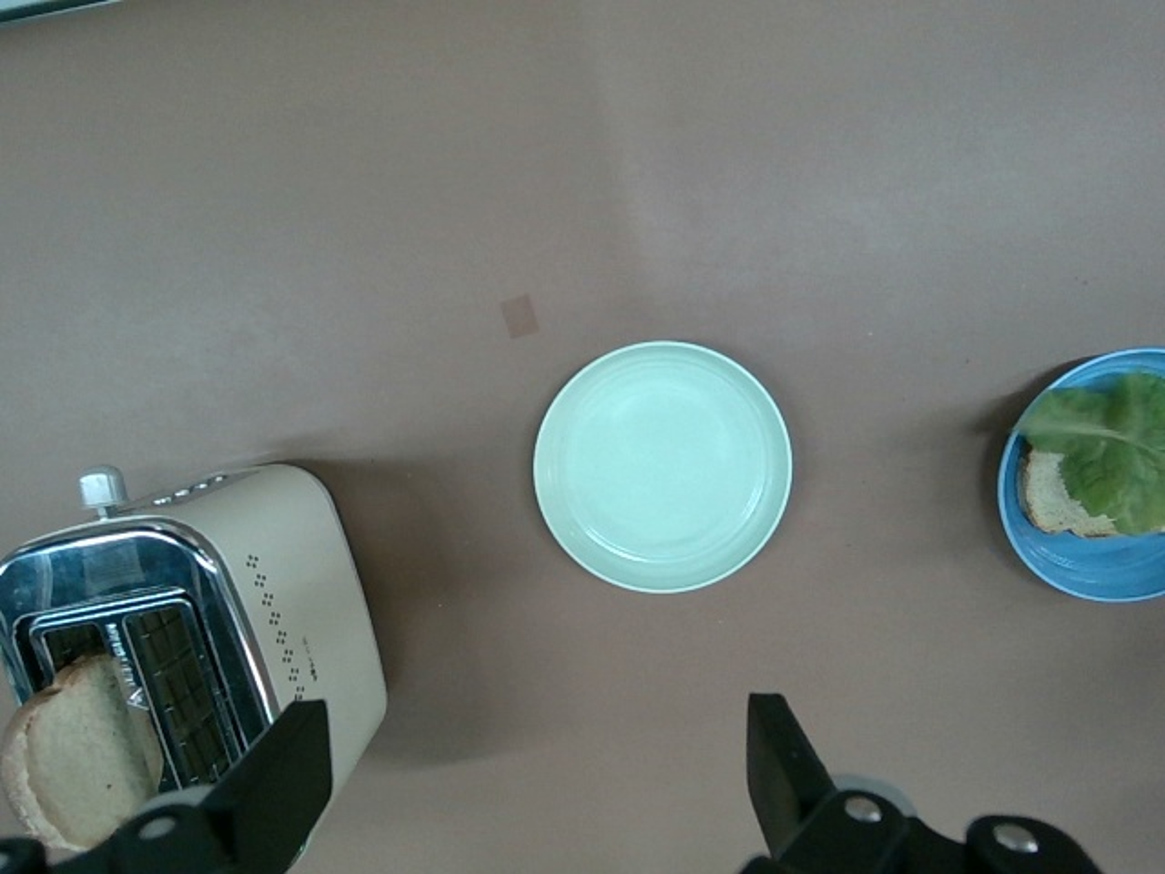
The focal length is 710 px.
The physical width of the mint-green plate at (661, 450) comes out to 19.9 centimeters.
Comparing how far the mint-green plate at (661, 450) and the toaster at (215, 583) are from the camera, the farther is the mint-green plate.
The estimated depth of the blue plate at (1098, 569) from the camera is 55.8 centimeters.
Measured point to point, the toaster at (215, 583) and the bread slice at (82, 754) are 12.9 centimeters apart.
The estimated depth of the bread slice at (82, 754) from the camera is 41.2 centimeters.
